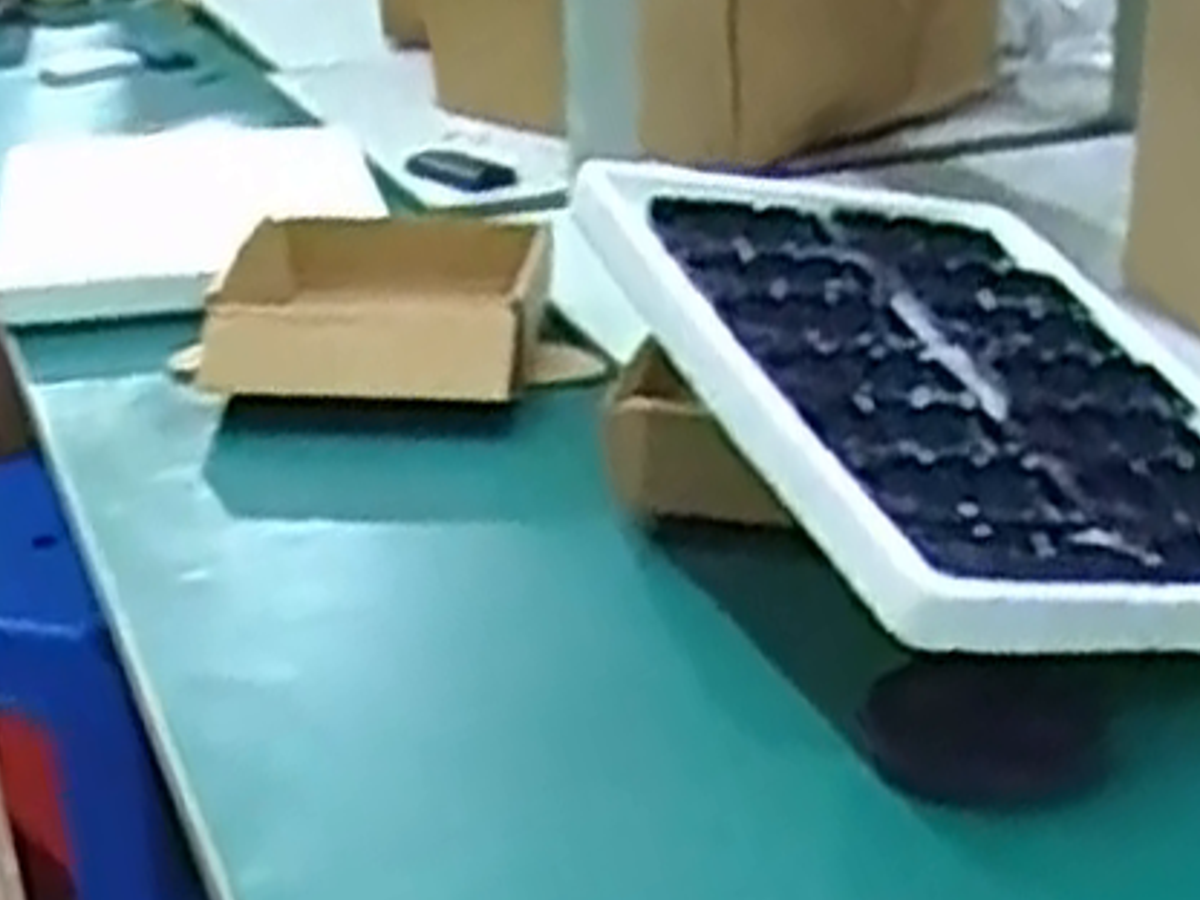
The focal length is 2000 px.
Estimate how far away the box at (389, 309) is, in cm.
111.9
